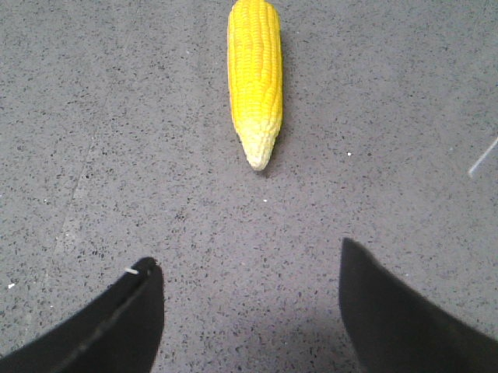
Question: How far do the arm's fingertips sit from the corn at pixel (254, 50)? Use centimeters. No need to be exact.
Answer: About 26 centimeters

